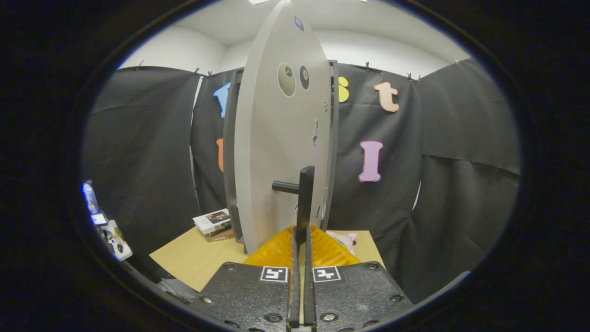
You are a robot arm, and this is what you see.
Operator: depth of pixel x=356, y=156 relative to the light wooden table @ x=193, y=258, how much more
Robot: 446 millimetres.
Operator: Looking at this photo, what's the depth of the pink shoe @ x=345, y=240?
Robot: 682 millimetres.
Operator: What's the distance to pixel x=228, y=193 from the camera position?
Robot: 519 millimetres.
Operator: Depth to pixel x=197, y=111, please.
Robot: 961 millimetres.
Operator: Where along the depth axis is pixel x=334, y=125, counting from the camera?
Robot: 416 millimetres.
